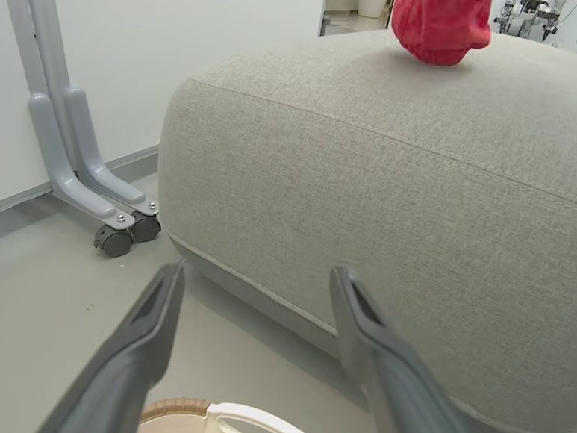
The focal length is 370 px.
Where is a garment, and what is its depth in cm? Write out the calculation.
Position in the image: (440, 27)
Endpoints: (394, 32), (490, 32)
Size in the image = 490 - 394 = 96 px
Physical size ≈ 9.2 cm
Distance from the camera = focal length × physical size / size in the image = 370 × 9.2 / 96 = 35.5 cm
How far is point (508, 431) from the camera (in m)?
0.34
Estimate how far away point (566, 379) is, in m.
0.29
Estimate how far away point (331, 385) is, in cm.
49.1
